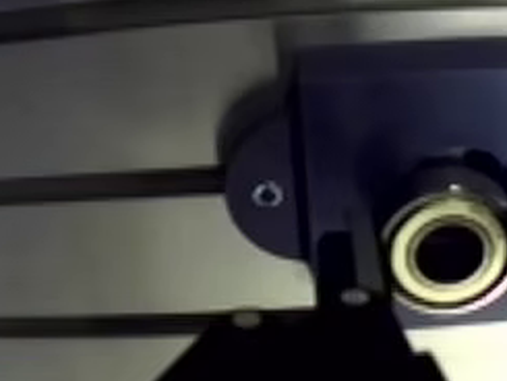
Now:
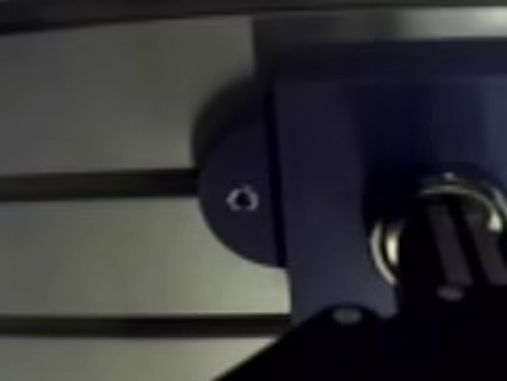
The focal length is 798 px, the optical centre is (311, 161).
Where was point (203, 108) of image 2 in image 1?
[228, 108]
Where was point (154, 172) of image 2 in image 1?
[180, 171]
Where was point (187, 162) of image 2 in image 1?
[212, 160]
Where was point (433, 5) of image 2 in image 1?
[443, 6]
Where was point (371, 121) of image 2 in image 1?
[390, 113]
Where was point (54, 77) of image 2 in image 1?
[83, 81]
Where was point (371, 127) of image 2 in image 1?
[390, 119]
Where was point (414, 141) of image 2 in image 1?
[430, 133]
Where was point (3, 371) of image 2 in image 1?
[25, 374]
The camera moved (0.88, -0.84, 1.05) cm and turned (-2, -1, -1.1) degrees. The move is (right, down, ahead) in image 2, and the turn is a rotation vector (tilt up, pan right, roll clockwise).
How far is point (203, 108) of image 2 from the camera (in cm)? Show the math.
Same point in image 1: (228, 108)
Lens distortion: small
Without the rotation = (228, 108) rotated by (2, 1, 1.1) degrees = (243, 79)
Shift in x = 243 − 203 = 40 px
Pixels from centre = 243 − 311 = -68 px
Depth = (focal length × move right − pixels from centre × move ahead) / shift = (798 × 0.88 − (-68) × 1.05) / 40 = (702.24 − (-71.4)) / 40 = 773.64 / 40 = 19.3 cm
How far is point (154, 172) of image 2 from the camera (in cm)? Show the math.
Same point in image 1: (180, 171)
Lens distortion: small
Without the rotation = (180, 171) rotated by (2, 1, 1.1) degrees = (194, 141)
Shift in x = 194 − 154 = 40 px
Pixels from centre = 194 − 311 = -117 px
Depth = (focal length × move right − pixels from centre × move ahead) / shift = (798 × 0.88 − (-117) × 1.05) / 40 = (702.24 − (-122.85)) / 40 = 825.09 / 40 = 20.6 cm
